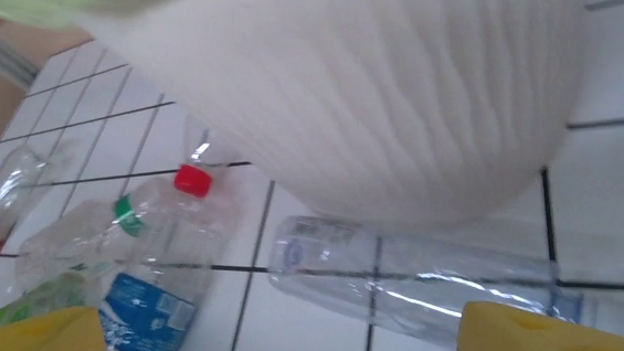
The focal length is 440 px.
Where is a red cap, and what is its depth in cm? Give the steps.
Location: (193, 181)
Opposite edges: (176, 173), (209, 189)
Apparent span = sqrt((209 - 176)^2 + (189 - 173)^2) = 37 px
Actual span: about 3.1 cm
Depth = focal length * actual span / apparent span = 440 * 3.1 / 37 = 36.9 cm
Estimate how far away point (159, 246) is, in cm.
40.6
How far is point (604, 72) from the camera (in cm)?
27.6
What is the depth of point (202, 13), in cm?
13.6
